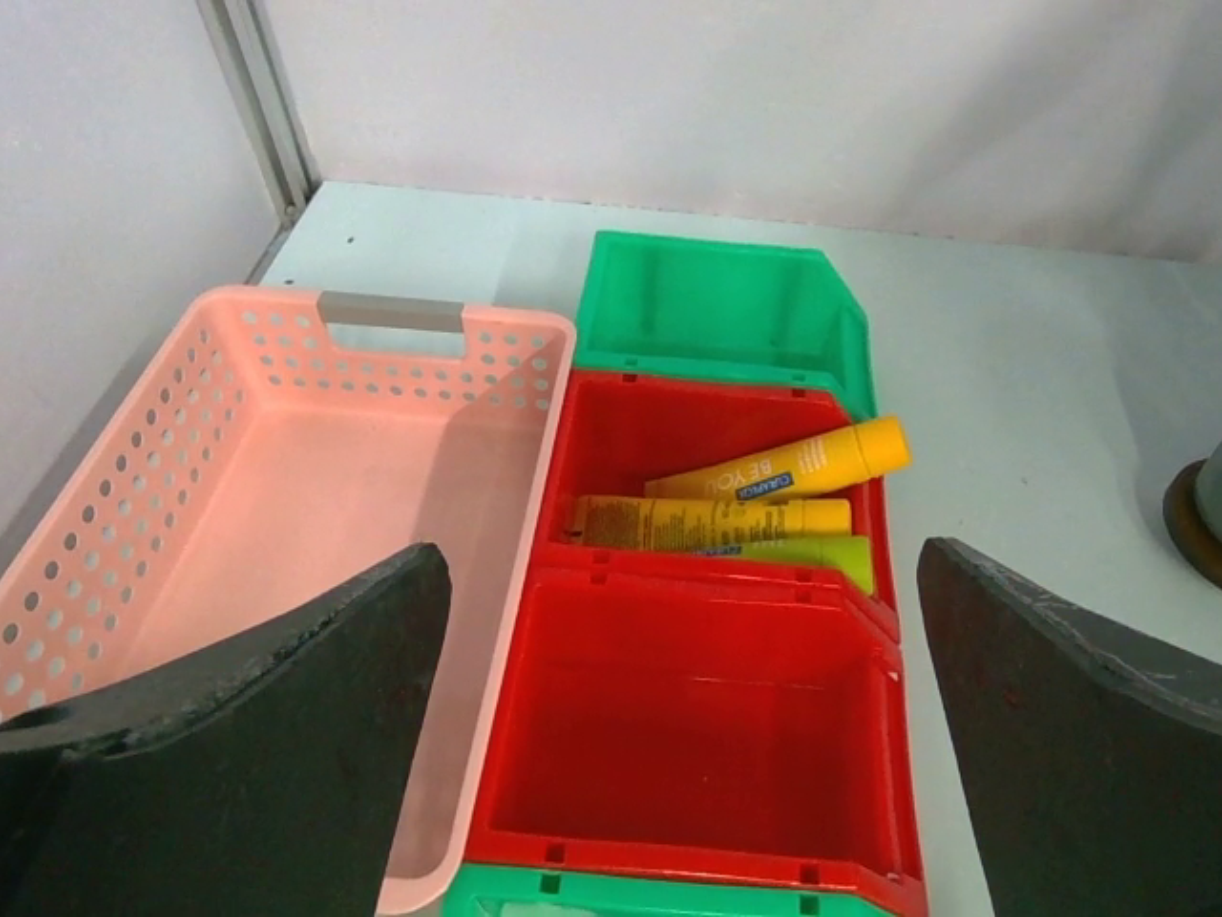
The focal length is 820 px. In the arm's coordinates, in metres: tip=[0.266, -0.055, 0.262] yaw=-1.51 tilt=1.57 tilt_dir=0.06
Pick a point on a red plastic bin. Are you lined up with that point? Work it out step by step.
Red plastic bin: pixel (697, 759)
Where the gripper would land if lowered straight down: (660, 845)
Offset right in the picture ≈ 0.017 m
Offset up in the picture ≈ 0.058 m
Picture right, in the arm's axes = (cos(yaw), sin(yaw)) = (cos(-1.51), sin(-1.51)) = (0.061, -0.998)
Picture up, in the arm's axes = (-sin(yaw), cos(yaw)) = (0.998, 0.061)
Move = offset right · picture right + offset up · picture up = 0.017 · (0.061, -0.998) + 0.058 · (0.998, 0.061) = (0.059, -0.013) m
New position = tip + move = (0.266, -0.055) + (0.059, -0.013) = (0.325, -0.068) m
Distance to move = √(0.059² + (-0.013)²) = 0.060 m
Lined up (within 0.02 m)? 0.060 ≥ 0.02, so no
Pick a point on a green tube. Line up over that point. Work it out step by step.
Green tube: pixel (837, 553)
Where the gripper would land if lowered straight down: (660, 845)
Offset right in the picture ≈ 0.078 m
Offset up in the picture ≈ 0.131 m
Picture right, in the arm's axes = (cos(yaw), sin(yaw)) = (cos(-1.51), sin(-1.51)) = (0.061, -0.998)
Picture up, in the arm's axes = (-sin(yaw), cos(yaw)) = (0.998, 0.061)
Move = offset right · picture right + offset up · picture up = 0.078 · (0.061, -0.998) + 0.131 · (0.998, 0.061) = (0.135, -0.070) m
New position = tip + move = (0.266, -0.055) + (0.135, -0.070) = (0.401, -0.125) m
Distance to move = √(0.135² + (-0.070)²) = 0.152 m
Lined up before the move (within 0.02 m)? 0.152 ≥ 0.02, so no
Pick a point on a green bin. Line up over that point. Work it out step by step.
Green bin: pixel (703, 310)
Where the gripper would land if lowered straight down: (660, 845)
Offset right in the picture ≈ 0.021 m
Offset up in the picture ≈ 0.346 m
Picture right, in the arm's axes = (cos(yaw), sin(yaw)) = (cos(-1.51), sin(-1.51)) = (0.061, -0.998)
Picture up, in the arm's axes = (-sin(yaw), cos(yaw)) = (0.998, 0.061)
Move = offset right · picture right + offset up · picture up = 0.021 · (0.061, -0.998) + 0.346 · (0.998, 0.061) = (0.347, 0.000) m
New position = tip + move = (0.266, -0.055) + (0.347, 0.000) = (0.613, -0.055) m
Distance to move = √(0.347² + 0.000²) = 0.347 m
Lined up before the move (within 0.02 m)? 0.347 ≥ 0.02, so no
